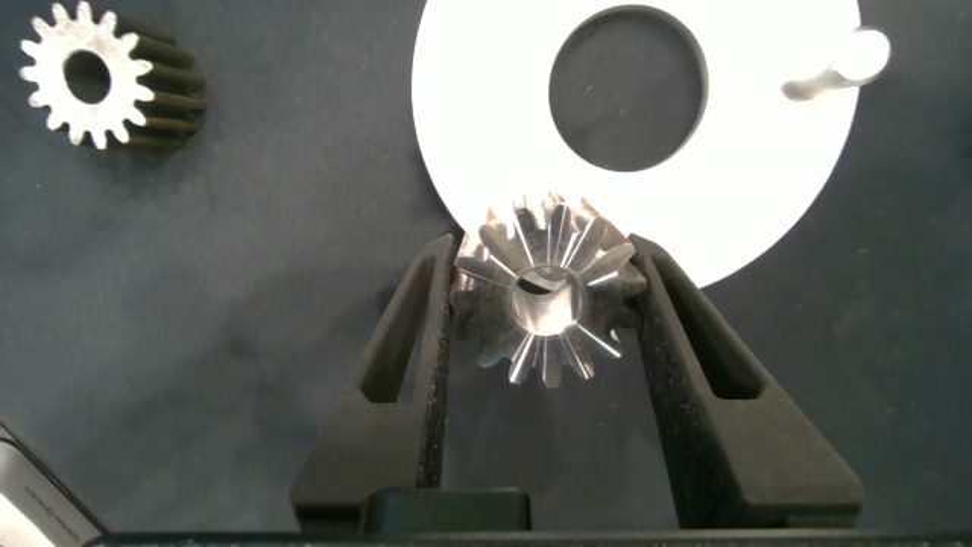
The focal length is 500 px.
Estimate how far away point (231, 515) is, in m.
0.210
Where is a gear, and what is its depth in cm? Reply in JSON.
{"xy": [549, 278], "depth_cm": 10.7}
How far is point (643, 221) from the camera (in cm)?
16.1
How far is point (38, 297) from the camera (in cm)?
19.4
